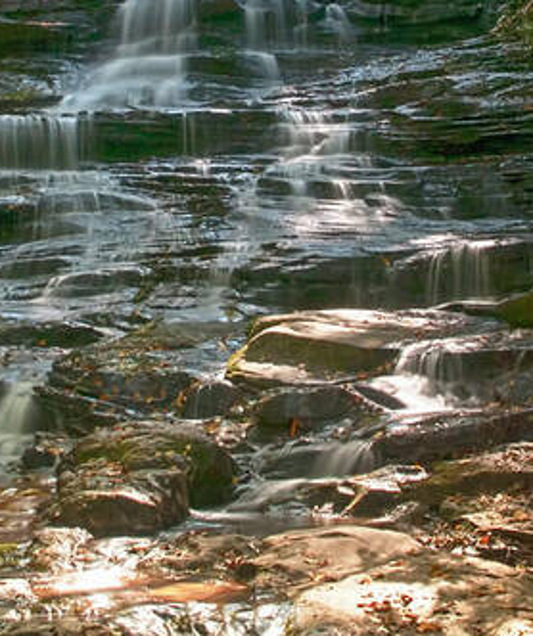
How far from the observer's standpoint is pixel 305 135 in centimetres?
1632

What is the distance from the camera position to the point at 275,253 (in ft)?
41.3

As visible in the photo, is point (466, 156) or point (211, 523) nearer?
point (211, 523)

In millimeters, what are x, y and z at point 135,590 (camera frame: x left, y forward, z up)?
(643, 5416, -1311)

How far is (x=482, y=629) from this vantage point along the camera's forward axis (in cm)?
457

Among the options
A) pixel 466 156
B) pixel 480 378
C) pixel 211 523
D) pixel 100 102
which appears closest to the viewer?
pixel 211 523

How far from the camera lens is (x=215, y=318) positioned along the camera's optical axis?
11.4 metres

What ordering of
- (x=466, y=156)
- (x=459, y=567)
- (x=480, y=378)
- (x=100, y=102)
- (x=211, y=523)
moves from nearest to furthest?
1. (x=459, y=567)
2. (x=211, y=523)
3. (x=480, y=378)
4. (x=466, y=156)
5. (x=100, y=102)

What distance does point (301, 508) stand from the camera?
711cm

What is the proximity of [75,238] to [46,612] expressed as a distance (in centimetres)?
903

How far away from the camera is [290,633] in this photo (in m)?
4.82

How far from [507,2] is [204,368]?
489 inches

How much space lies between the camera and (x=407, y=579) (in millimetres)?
5178

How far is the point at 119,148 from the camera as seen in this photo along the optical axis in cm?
1633

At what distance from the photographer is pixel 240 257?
1263 cm

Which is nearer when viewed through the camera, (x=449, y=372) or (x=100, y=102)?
(x=449, y=372)

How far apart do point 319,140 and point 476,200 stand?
3020mm

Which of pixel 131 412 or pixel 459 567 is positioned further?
pixel 131 412

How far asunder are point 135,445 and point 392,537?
7.29 ft

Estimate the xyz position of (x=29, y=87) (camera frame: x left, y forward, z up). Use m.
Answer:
(4.13, 18.31, 4.01)

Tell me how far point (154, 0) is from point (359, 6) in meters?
3.96

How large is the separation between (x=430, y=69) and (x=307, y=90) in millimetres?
2090

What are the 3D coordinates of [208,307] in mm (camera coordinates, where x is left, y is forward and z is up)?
(633, 11714, 121)
